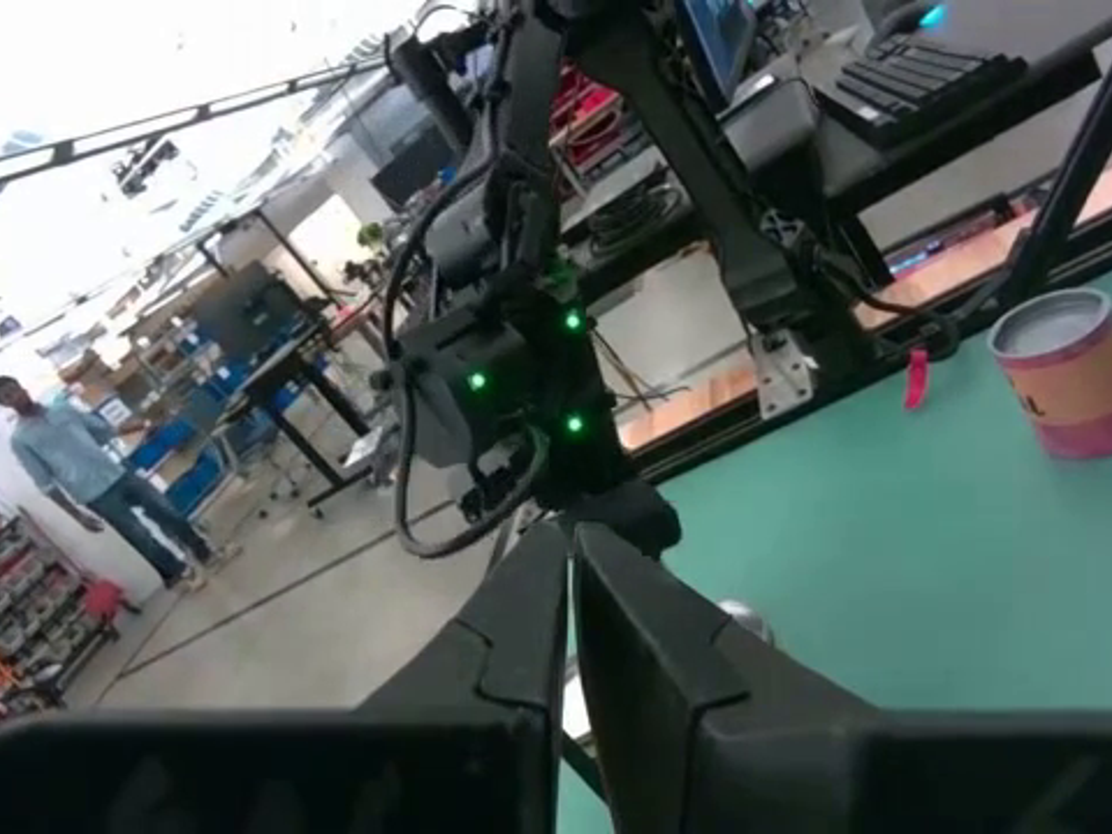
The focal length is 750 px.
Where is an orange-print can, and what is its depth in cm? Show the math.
Location: (1057, 344)
Edge pixels: (1037, 296), (1108, 455)
Size in the image = sqrt((1108 - 1037)^2 + (455 - 296)^2) = 174 px
Physical size ≈ 10.4 cm
Distance from the camera = focal length * physical size / size in the image = 750 * 10.4 / 174 = 44.8 cm
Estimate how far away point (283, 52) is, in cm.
491.0
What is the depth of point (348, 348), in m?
5.28
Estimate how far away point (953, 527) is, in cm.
47.5
